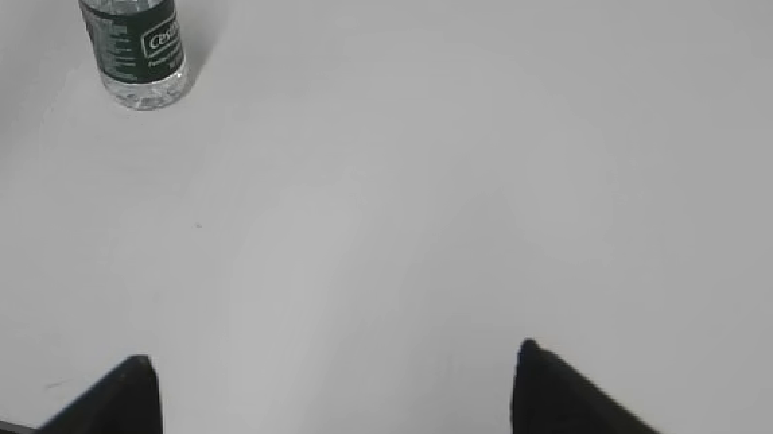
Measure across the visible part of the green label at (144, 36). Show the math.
Real span ≈ 5.3 cm
Edge pixels: (93, 46), (178, 31)
Span in pixels = √((178 − 93)² + (46 − 31)²) = 86 px
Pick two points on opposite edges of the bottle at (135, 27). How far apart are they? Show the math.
Real span ≈ 5.3 cm
Edge pixels: (90, 36), (176, 21)
Span in pixels = √((176 − 90)² + (36 − 21)²) = 87 px
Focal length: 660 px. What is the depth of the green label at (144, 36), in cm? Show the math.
Depth = focal length × real span ÷ span in pixels = 660 × 5.3 ÷ 86 = 40.7 cm
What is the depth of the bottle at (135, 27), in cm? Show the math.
Depth = focal length × real span ÷ span in pixels = 660 × 5.3 ÷ 87 = 40.2 cm
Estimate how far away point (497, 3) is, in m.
0.550
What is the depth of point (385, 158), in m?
0.444
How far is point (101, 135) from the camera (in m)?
0.441
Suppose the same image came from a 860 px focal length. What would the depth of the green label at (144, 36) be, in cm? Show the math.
Depth = focal length × real span ÷ span in pixels = 860 × 5.3 ÷ 86 = 53.0 cm
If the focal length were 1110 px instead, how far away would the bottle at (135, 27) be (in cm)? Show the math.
Depth = focal length × real span ÷ span in pixels = 1110 × 5.3 ÷ 87 = 67.6 cm
